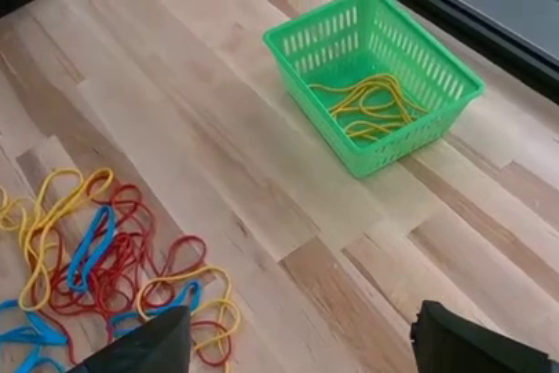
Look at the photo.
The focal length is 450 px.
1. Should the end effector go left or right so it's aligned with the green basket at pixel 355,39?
Right
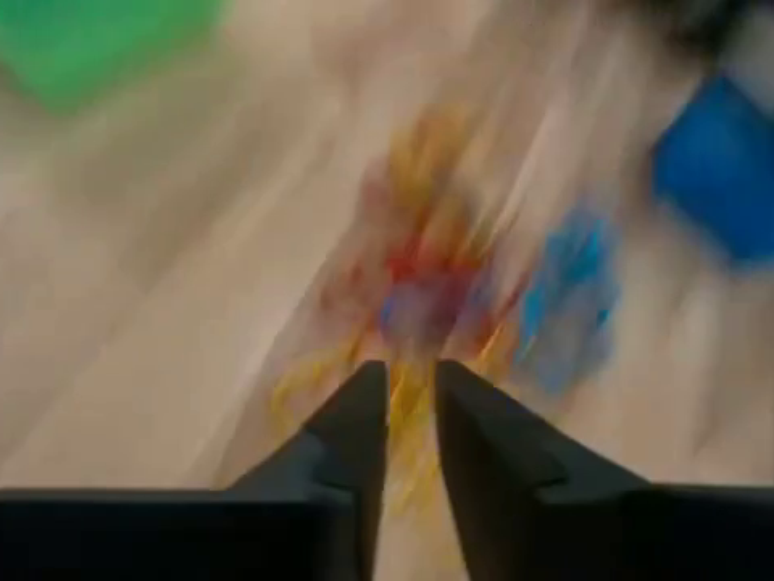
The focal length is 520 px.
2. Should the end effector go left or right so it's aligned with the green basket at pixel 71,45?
Left
